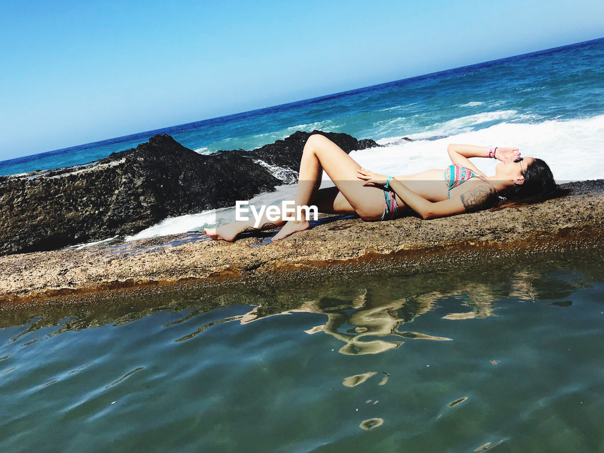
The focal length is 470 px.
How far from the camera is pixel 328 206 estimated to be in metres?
4.51

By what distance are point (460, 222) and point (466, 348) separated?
1546 millimetres

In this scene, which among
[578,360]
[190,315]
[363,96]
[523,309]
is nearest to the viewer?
[578,360]

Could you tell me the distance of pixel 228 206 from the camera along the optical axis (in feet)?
25.8

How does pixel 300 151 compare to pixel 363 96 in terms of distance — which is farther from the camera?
pixel 363 96

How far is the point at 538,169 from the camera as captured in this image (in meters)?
3.73

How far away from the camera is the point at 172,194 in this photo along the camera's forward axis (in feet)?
24.2

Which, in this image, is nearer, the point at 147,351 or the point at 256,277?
the point at 147,351

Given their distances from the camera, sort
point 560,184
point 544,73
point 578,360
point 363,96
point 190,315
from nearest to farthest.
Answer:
1. point 578,360
2. point 190,315
3. point 560,184
4. point 544,73
5. point 363,96

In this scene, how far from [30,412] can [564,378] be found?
2.57 meters

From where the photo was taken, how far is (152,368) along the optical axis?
267cm

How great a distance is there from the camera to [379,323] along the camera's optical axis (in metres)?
2.70

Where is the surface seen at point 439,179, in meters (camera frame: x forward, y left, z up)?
(3.89, -1.17, 0.40)

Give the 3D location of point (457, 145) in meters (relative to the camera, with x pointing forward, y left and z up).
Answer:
(4.01, -1.37, 0.71)

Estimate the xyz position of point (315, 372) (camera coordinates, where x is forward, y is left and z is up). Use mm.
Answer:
(2339, -71, -722)

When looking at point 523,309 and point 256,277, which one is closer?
point 523,309

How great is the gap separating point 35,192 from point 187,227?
200 centimetres

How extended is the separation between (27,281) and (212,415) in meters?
2.79

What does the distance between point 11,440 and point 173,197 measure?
536 centimetres

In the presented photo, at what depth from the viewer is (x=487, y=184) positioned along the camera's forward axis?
3.75 m

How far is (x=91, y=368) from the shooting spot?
2.81m

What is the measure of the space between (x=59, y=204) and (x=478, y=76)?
34.1 metres

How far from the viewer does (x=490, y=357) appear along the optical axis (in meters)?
2.18
